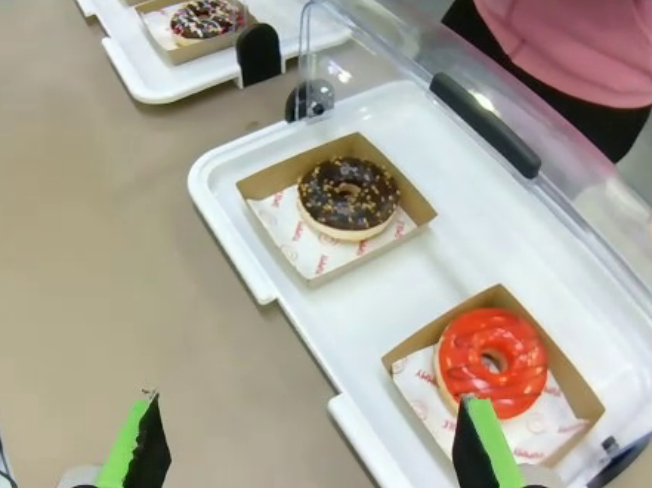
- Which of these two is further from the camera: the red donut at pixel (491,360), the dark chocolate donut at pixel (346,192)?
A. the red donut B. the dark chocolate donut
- B. the dark chocolate donut
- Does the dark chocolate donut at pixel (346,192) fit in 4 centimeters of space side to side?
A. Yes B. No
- B. No
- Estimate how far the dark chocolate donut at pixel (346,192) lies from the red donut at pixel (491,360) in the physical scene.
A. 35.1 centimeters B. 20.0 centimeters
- B. 20.0 centimeters
